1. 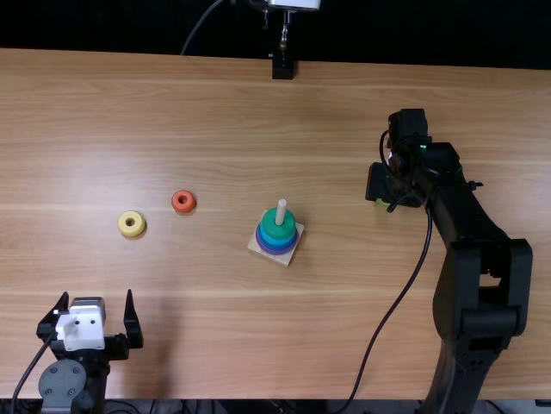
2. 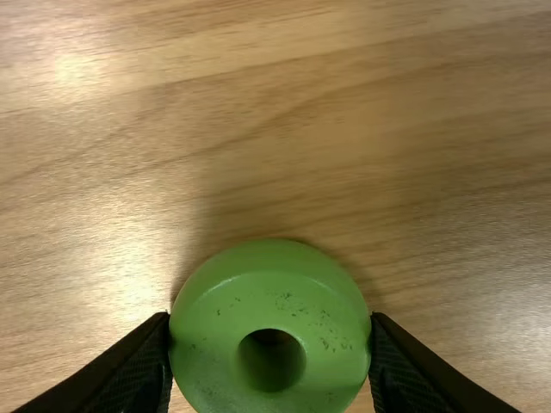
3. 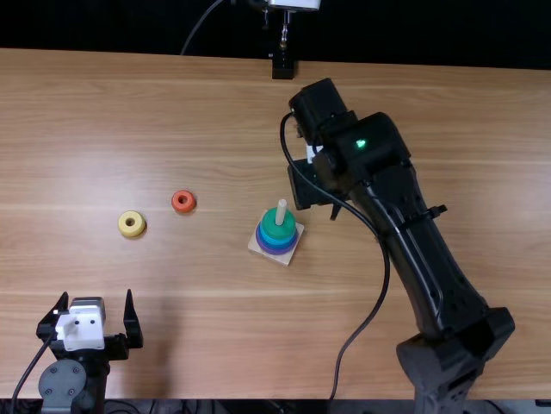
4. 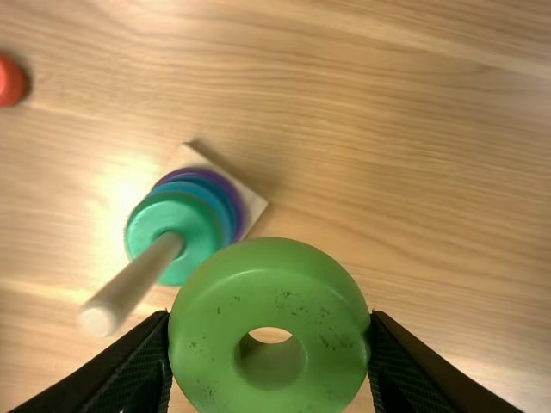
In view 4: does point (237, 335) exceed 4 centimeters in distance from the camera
yes
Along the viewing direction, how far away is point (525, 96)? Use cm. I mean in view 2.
8.8
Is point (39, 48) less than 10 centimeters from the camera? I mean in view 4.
no
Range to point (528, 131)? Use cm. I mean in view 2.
8.9
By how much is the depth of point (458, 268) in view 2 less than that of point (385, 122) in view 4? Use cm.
18.1
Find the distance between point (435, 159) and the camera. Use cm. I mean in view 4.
28.5
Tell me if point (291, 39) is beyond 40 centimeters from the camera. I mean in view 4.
no
